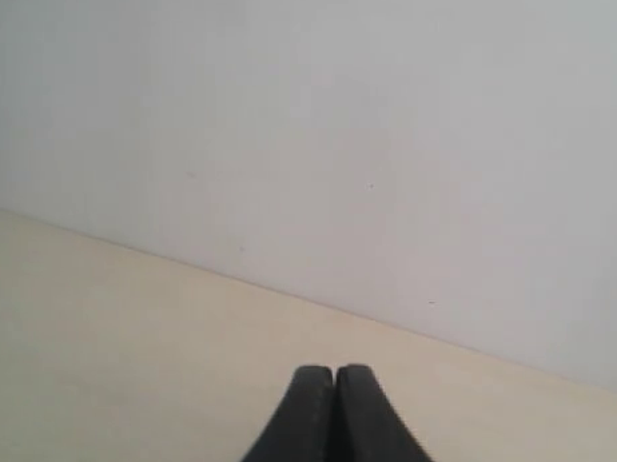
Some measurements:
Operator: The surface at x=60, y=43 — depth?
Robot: Roughly 0.817 metres.
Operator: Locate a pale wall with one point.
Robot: x=440, y=111
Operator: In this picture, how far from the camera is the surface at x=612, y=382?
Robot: Depth: 0.704 metres.
